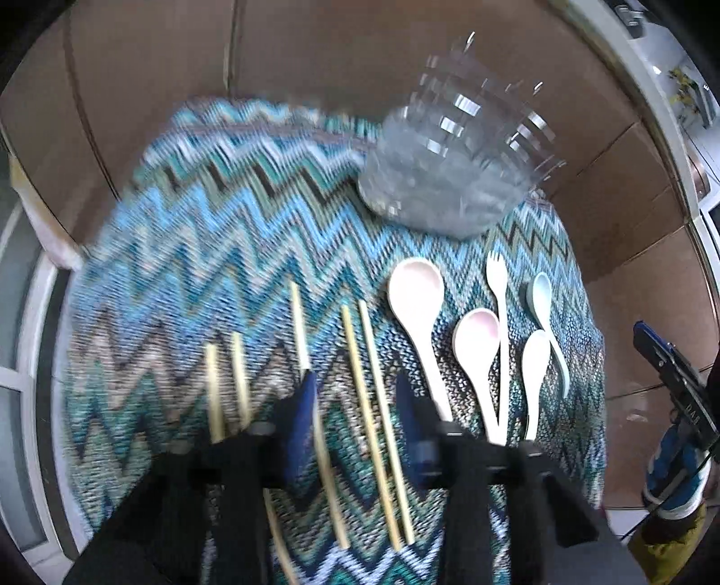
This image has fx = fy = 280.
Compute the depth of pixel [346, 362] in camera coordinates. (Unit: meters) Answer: Depth: 0.185 meters.
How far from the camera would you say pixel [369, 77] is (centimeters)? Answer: Looks like 24.2 centimeters.
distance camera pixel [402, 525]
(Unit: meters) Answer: Close to 0.151 meters.
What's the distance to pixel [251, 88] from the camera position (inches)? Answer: I'd say 9.5 inches.
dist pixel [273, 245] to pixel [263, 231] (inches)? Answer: Close to 0.6 inches.
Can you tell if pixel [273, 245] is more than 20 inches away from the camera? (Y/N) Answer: N
